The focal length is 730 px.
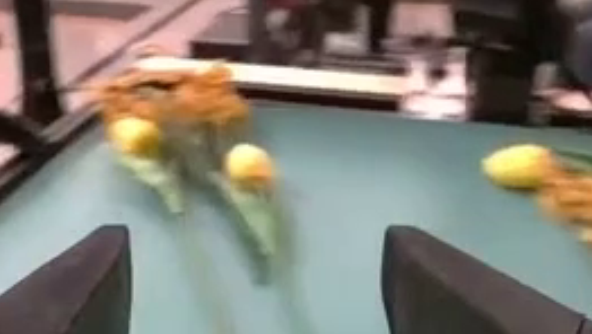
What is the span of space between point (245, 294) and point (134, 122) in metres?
0.230

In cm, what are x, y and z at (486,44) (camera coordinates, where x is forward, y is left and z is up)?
(64.5, -16.0, 10.5)

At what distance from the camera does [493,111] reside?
2.190 feet

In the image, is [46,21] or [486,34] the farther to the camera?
[46,21]

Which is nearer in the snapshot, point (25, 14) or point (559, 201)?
point (559, 201)

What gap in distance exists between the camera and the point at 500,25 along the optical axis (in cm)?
61.8

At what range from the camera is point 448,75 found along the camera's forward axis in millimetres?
751

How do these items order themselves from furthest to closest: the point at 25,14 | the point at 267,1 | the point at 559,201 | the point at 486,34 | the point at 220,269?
the point at 25,14 > the point at 267,1 > the point at 486,34 > the point at 559,201 > the point at 220,269

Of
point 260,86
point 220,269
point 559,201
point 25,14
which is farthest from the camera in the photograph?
point 25,14

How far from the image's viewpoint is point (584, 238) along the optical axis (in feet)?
1.706

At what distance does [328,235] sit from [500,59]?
24.3 centimetres

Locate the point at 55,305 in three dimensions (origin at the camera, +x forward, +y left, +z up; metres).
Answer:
(0.074, 0.025, -0.015)

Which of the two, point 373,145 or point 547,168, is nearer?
point 547,168

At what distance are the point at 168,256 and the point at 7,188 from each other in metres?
0.160

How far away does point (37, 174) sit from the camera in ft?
1.920

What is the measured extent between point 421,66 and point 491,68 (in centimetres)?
13.1

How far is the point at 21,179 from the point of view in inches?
22.56

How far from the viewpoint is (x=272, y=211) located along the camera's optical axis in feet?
1.782

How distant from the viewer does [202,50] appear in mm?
2270

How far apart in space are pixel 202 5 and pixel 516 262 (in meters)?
4.128

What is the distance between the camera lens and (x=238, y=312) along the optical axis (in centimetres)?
43.9

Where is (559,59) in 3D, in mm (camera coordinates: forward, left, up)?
(649, -220, 92)

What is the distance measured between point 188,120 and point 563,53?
1.060 feet
